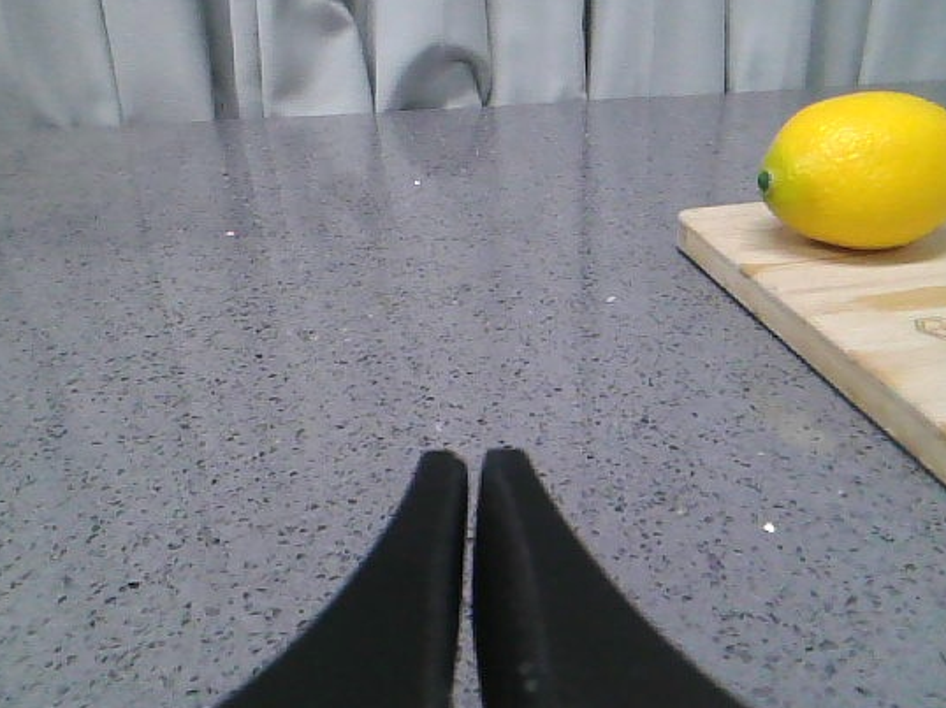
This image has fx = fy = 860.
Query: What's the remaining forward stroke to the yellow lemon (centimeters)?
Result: About 21.7 centimetres, forward only.
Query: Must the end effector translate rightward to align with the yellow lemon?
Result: yes
